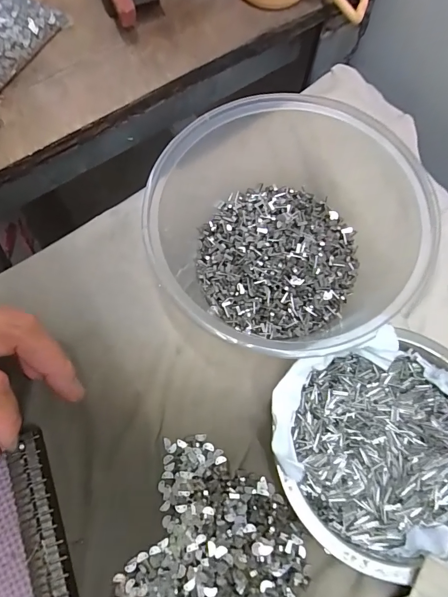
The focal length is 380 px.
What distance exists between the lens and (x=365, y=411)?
0.21 metres

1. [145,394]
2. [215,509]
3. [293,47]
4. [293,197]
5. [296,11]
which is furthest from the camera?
[293,47]

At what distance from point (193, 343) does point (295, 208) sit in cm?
10.8

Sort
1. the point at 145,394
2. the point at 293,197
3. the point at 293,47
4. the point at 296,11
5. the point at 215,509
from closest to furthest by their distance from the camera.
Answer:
the point at 215,509
the point at 145,394
the point at 293,197
the point at 296,11
the point at 293,47

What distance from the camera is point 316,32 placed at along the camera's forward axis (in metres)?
0.30

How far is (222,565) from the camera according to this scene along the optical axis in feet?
0.64

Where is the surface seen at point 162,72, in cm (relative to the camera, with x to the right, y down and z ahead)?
(-4.4, -16.2, 26.8)

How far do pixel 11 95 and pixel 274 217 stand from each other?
0.21 metres

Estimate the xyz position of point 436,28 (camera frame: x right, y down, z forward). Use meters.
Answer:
(0.197, -0.251, 0.348)

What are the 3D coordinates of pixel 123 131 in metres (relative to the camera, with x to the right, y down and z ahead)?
(-0.079, -0.133, 0.297)

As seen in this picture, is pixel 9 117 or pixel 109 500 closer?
pixel 109 500

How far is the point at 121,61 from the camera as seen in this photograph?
0.881 ft

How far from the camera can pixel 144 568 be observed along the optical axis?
7.88 inches

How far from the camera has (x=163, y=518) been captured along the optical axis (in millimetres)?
207

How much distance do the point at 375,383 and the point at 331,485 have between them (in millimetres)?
61

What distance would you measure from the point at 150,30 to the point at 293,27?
0.11 m

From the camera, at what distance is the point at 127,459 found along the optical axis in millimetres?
217

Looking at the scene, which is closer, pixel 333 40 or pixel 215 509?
pixel 215 509

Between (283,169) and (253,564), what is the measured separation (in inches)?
9.30

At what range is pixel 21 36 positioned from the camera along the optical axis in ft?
0.85

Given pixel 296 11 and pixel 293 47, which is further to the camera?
pixel 293 47

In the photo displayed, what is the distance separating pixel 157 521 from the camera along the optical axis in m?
0.21

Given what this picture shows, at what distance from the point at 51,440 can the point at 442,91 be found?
0.52 m
